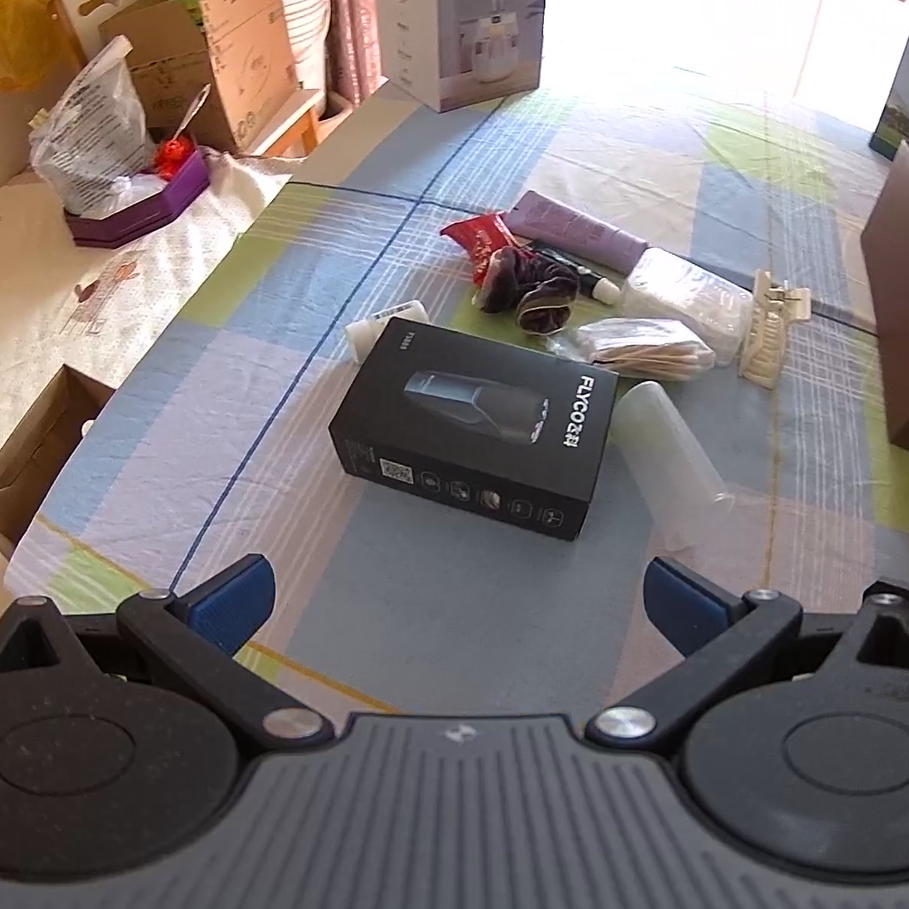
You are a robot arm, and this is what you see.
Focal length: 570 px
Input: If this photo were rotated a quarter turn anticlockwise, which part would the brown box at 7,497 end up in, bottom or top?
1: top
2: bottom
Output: 2
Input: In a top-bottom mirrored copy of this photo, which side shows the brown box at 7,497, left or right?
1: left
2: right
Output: 1
